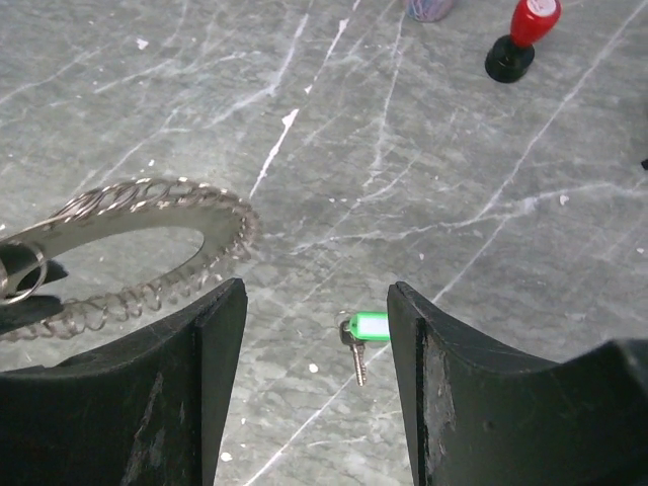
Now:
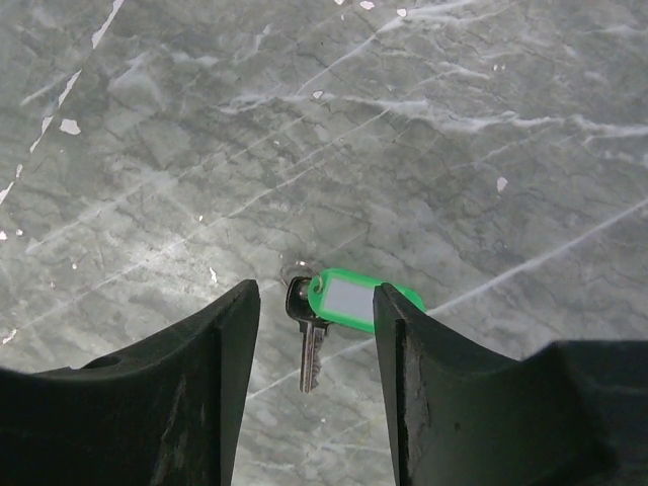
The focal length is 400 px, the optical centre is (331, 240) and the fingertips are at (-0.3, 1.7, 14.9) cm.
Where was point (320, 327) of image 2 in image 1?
[360, 345]
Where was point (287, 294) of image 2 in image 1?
[339, 332]
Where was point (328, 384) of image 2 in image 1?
[372, 377]
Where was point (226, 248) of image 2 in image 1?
[303, 318]
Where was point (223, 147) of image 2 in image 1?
[294, 270]
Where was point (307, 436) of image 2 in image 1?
[368, 414]
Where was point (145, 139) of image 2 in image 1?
[255, 275]
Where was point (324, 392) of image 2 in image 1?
[371, 382]
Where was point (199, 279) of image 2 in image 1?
[293, 338]
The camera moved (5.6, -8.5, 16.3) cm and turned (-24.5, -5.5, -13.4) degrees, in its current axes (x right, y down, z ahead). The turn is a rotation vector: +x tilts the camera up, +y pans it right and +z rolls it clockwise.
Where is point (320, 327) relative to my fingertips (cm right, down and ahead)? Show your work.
Same point in image 1: (360, 345)
Lens distortion: small
Without the rotation = (360, 345) rotated by (24.5, 5.5, 13.4) degrees = (393, 181)
Parallax in y = 181 - 327 = -146 px
Pixels from centre = 181 - 240 = -59 px
Depth = (focal length * move down - pixels from centre * move ahead) / parallax = (400 * (-8.5) - (-59) * 16.3) / (-146) = (-3400 - (-961.7)) / (-146) = -2438.3 / (-146) = 16.7 cm
Right of the camera = (x - centre x) * depth / focal length = (320 - 331) * 16.7 / 400 = -0.5 cm
Down from the camera = (y - centre y) * depth / focal length = (327 - 240) * 16.7 / 400 = 3.6 cm
From the fingertips = (right, down, depth) - fingertips = (-0.5, 3.6, 16.7) - (-0.3, 1.7, 14.9) = (-0.2, 1.9, 1.8) cm
Would the fingertips close on that exact spot? no
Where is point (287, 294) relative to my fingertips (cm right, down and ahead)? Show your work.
Same point in image 1: (339, 332)
Lens distortion: small
Without the rotation = (339, 332) rotated by (24.5, 5.5, 13.4) degrees = (376, 164)
Parallax in y = 164 - 294 = -130 px
Pixels from centre = 164 - 240 = -76 px
Depth = (focal length * move down - pixels from centre * move ahead) / parallax = (400 * (-8.5) - (-76) * 16.3) / (-130) = (-3400 - (-1238.8)) / (-130) = -2161.2 / (-130) = 16.6 cm
Right of the camera = (x - centre x) * depth / focal length = (287 - 331) * 16.6 / 400 = -1.8 cm
Down from the camera = (y - centre y) * depth / focal length = (294 - 240) * 16.6 / 400 = 2.2 cm
From the fingertips = (right, down, depth) - fingertips = (-1.8, 2.2, 16.6) - (-0.3, 1.7, 14.9) = (-1.5, 0.5, 1.7) cm
Would the fingertips close on that exact spot? maybe
